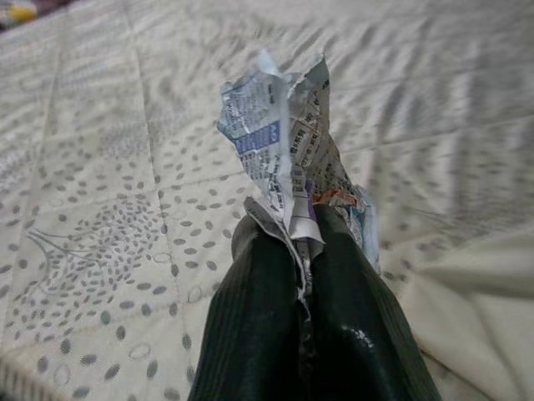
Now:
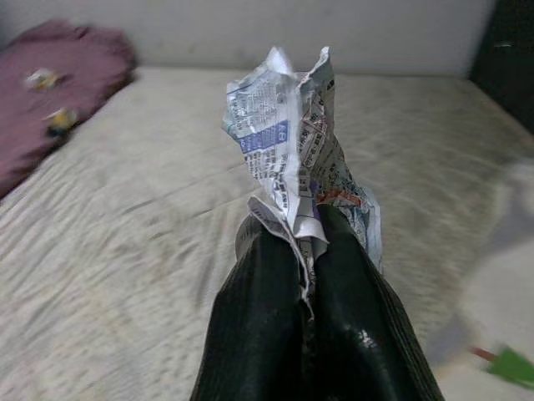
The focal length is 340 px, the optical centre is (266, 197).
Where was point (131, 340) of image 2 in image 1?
[142, 113]
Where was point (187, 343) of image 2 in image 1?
[205, 130]
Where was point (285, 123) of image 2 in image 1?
moved
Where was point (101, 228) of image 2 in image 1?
[162, 27]
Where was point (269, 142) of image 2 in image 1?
moved
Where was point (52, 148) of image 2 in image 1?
out of view
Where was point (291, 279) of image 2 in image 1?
on the gripper
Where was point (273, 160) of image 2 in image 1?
moved
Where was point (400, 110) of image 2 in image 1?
out of view
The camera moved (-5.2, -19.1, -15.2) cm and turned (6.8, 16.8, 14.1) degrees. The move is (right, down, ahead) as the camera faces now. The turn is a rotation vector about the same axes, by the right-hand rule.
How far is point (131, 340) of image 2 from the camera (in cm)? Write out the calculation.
Same point in image 1: (142, 113)
Lens distortion: small
With the camera's turn undone = (142, 113) rotated by (-6.8, -16.8, -14.1) degrees = (0, 195)
Parallax in y = 195 - 340 = -145 px
Pixels from centre = 195 - 197 = -2 px
Depth = (focal length · move down - pixels from centre · move ahead) / parallax = (340 · (-19.1) - (-2) · (-15.2)) / (-145) = (-6494 - 30.4) / (-145) = -6524.4 / (-145) = 45.0 cm
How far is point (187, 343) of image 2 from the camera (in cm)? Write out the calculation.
Same point in image 1: (205, 130)
Lens distortion: small
With the camera's turn undone = (205, 130) rotated by (-6.8, -16.8, -14.1) degrees = (84, 197)
Parallax in y = 197 - 343 = -146 px
Pixels from centre = 197 - 197 = 0 px
Depth = (focal length · move down - pixels from centre · move ahead) / parallax = (340 · (-19.1) - 0 · (-15.2)) / (-146) = (-6494 - 0) / (-146) = -6494 / (-146) = 44.5 cm
